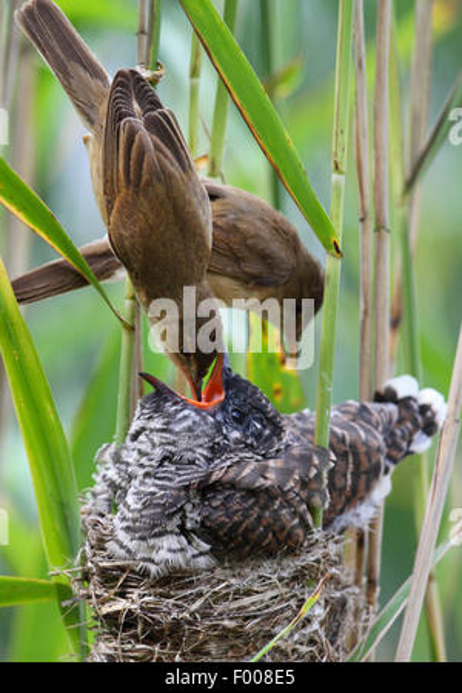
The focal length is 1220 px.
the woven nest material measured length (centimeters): 8.5
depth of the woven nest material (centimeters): 36.6
